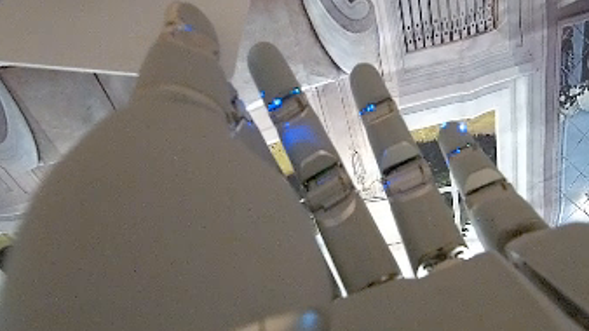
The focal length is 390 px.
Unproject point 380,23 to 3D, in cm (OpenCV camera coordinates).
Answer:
(13.0, -19.2, 57.1)

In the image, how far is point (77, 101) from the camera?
0.68 meters

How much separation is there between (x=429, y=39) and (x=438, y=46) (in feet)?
0.06

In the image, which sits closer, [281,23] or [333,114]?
[281,23]

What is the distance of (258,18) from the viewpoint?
1.919ft

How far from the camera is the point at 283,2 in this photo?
57.0 cm

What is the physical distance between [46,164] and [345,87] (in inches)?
21.91

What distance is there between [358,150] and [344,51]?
166 mm

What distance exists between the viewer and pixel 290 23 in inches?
23.00

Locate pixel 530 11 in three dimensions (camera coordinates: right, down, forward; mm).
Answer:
(346, -207, 547)

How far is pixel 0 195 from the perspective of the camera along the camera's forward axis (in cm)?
77.5

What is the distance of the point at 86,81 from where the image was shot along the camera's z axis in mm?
658

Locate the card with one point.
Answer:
(114,7)

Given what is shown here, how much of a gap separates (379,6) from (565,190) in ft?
1.52

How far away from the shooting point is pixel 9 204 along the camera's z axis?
78.6 cm

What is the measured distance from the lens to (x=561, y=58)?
1.873ft

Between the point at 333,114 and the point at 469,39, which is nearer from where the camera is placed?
the point at 469,39
